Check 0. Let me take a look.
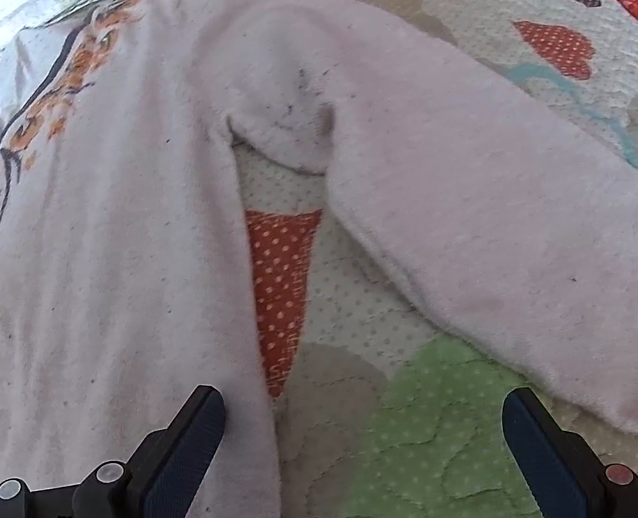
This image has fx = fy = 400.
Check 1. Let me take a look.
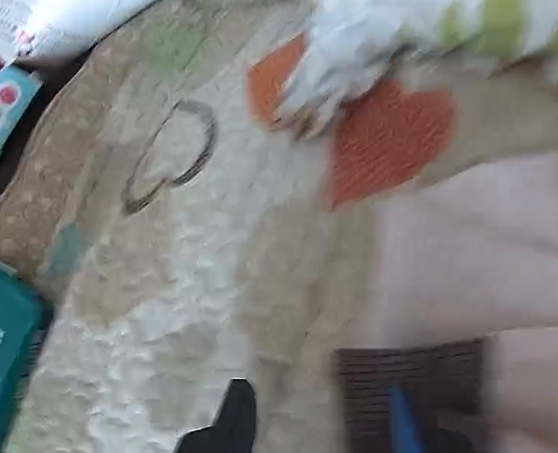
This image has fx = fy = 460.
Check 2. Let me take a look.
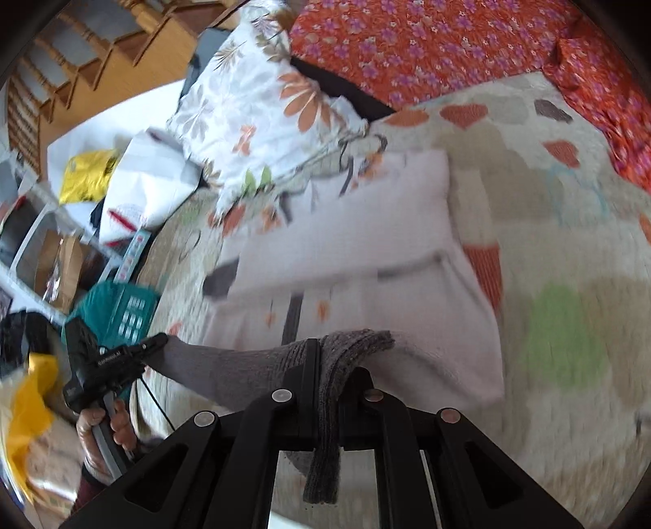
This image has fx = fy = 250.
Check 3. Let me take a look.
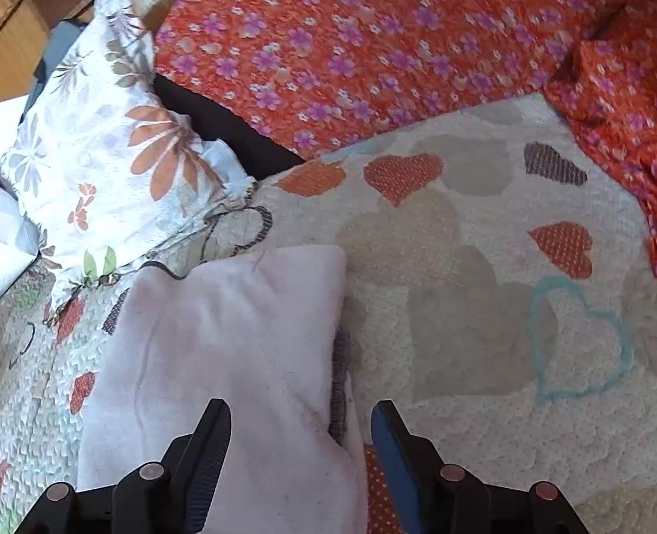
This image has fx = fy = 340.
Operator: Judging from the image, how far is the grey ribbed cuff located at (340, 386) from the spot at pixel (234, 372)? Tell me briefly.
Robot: Looks like 72 mm.
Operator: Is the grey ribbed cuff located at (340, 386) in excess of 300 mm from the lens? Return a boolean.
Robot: False
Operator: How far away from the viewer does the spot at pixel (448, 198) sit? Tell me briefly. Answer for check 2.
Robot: Roughly 265 mm from the viewpoint.
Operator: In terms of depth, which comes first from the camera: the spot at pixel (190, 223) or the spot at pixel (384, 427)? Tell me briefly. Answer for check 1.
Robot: It looks like the spot at pixel (384, 427) is nearer.
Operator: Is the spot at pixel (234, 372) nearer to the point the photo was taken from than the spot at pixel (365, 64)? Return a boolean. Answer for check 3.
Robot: True
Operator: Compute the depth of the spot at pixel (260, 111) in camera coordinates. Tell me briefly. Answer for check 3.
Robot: Approximately 442 mm.
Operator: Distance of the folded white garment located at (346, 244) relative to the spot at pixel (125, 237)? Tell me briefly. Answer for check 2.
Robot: It's about 875 mm.
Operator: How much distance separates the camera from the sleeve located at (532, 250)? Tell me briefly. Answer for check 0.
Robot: The depth is 144 mm.
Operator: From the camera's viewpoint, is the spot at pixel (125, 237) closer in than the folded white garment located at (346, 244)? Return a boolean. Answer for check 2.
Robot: False
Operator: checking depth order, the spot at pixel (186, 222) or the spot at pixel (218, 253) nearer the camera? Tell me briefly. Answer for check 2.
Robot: The spot at pixel (218, 253), by the look of it.
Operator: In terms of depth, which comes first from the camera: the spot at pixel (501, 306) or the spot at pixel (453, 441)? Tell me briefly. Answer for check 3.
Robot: I'd say the spot at pixel (453, 441).
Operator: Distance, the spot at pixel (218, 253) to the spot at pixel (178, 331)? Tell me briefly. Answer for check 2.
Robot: Best guess: 198 mm.
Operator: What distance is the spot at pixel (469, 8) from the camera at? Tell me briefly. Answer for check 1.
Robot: 244 mm.
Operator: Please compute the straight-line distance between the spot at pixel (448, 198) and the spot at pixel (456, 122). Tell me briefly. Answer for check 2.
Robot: About 171 mm.
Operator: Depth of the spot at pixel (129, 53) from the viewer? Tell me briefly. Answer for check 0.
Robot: Close to 219 mm.
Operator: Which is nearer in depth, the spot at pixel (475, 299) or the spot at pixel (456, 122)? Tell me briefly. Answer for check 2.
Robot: It's the spot at pixel (475, 299).
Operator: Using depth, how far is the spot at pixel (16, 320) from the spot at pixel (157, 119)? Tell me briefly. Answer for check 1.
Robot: I get 250 mm.
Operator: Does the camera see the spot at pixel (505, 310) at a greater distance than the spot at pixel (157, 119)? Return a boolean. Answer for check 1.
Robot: False
